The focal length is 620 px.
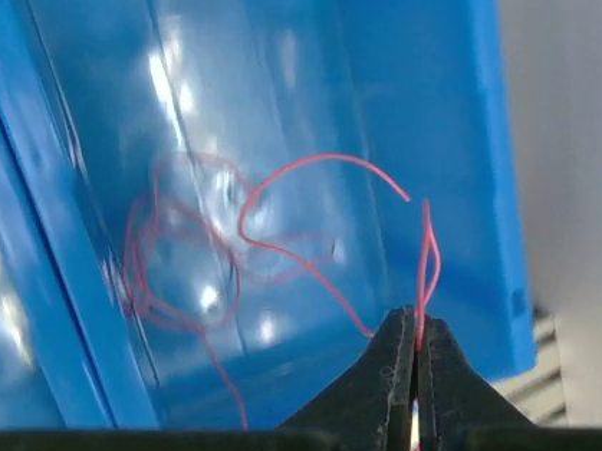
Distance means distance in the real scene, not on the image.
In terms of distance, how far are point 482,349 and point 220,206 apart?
13.8 centimetres

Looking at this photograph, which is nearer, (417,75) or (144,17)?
(417,75)

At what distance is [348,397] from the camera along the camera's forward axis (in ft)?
0.295

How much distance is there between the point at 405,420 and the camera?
8.3 centimetres

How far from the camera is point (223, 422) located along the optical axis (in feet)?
1.046

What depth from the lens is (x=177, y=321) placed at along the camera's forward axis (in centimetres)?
30.8

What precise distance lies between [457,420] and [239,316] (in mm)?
243

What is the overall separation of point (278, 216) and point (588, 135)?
161mm

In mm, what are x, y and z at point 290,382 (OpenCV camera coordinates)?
(-4, 81, 323)

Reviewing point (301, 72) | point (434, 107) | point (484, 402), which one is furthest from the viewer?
point (301, 72)

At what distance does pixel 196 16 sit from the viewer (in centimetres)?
28.7

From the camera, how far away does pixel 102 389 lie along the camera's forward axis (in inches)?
7.46

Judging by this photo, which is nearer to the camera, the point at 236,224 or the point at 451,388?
the point at 451,388

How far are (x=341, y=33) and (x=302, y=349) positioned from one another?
0.160 meters

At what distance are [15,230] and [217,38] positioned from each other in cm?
14.7

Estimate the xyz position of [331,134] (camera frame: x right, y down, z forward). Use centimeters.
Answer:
(1.6, -4.5, 31.4)

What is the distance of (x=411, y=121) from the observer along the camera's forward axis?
26.6 centimetres

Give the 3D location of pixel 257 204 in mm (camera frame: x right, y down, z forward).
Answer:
(-19, -10, 309)

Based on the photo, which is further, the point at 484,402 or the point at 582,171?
the point at 582,171

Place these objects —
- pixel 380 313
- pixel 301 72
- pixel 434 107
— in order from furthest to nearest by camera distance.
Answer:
pixel 380 313 > pixel 301 72 > pixel 434 107

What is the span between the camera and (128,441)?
0.036 metres

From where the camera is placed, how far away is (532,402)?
392 millimetres

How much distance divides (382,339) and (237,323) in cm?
20.4
